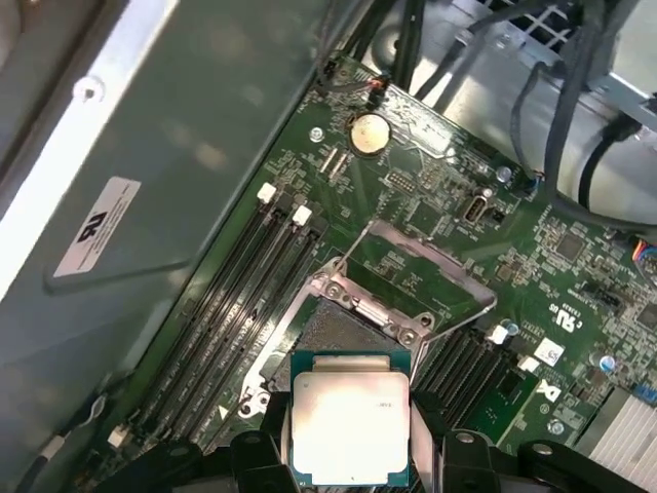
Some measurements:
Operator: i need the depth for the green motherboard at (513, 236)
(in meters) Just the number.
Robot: 0.218
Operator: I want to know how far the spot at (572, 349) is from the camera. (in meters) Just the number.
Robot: 0.220
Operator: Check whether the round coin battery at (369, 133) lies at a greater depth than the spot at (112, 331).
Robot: Yes
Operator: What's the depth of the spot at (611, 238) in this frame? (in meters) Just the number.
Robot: 0.217
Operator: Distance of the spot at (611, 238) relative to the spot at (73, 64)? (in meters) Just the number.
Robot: 0.248
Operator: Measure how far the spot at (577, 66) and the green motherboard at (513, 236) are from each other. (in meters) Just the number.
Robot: 0.095
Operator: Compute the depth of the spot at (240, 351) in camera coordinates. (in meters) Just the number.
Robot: 0.219
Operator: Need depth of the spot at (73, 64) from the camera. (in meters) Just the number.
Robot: 0.067
